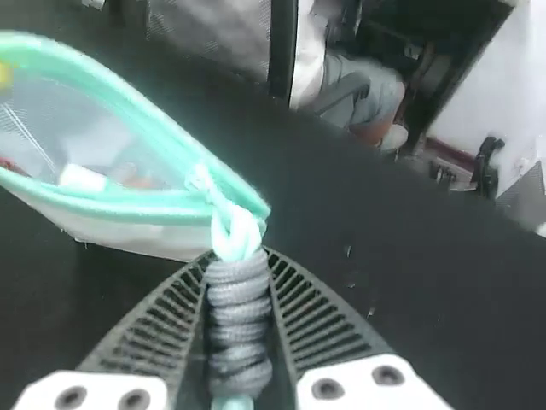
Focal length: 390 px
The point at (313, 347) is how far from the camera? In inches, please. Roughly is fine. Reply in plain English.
About 3 inches.

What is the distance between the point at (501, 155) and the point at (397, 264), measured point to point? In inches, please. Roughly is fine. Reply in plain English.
roughly 74 inches

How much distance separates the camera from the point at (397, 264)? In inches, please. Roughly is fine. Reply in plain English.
I'd say 15 inches.

